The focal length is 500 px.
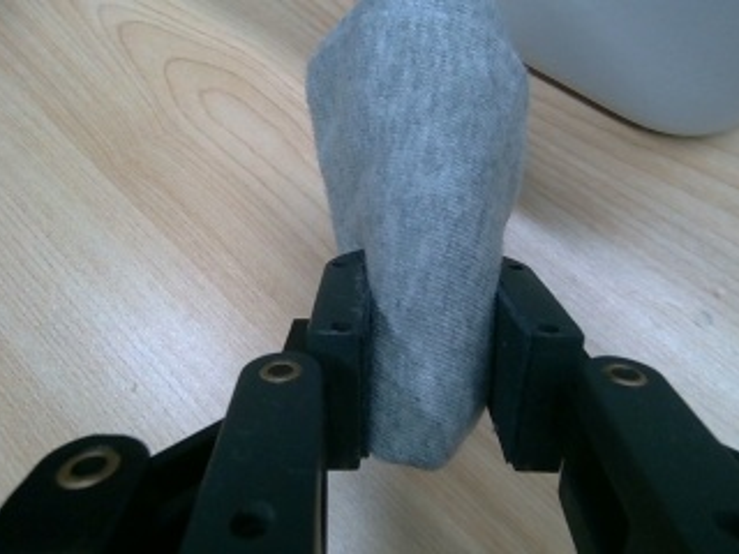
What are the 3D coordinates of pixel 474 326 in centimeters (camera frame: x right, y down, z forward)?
(1.8, 0.8, 8.5)

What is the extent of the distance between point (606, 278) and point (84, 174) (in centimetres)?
18.1

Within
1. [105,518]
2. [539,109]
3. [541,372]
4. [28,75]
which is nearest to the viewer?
[105,518]

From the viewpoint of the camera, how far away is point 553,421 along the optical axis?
0.078 meters

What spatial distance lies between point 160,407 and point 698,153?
18.5 centimetres

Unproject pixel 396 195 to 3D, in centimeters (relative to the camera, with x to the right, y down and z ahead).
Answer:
(0.4, -1.3, 8.2)

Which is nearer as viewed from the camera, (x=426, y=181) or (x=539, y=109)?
(x=426, y=181)

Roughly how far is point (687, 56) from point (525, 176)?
5.3cm

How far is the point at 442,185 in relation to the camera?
8.0 cm

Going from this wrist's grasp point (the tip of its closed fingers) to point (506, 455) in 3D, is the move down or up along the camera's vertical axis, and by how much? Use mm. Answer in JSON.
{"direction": "down", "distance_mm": 24}

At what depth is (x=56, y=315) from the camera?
0.168m

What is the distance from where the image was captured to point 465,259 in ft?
0.271

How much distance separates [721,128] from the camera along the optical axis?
14.4cm

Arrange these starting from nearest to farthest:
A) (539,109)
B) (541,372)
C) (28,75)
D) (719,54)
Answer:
1. (541,372)
2. (719,54)
3. (539,109)
4. (28,75)

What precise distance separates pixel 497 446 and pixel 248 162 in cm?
12.2

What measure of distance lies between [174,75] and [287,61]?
0.143 feet

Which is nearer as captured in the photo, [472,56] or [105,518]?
[105,518]

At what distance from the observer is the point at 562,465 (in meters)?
0.077

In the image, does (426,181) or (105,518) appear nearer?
(105,518)

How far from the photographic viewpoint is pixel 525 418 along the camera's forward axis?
0.256 feet

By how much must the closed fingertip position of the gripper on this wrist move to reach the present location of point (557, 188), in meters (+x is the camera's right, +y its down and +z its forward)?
(0.048, -0.035, 0.045)

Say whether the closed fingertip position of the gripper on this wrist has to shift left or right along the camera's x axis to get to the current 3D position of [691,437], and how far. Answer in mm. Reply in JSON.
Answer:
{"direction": "right", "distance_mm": 25}

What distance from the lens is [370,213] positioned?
0.087 m

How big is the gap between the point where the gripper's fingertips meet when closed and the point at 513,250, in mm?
54

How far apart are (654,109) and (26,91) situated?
22.5 cm

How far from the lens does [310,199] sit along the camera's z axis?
168 mm

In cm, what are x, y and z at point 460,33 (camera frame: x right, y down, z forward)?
(1.4, -3.8, 7.7)
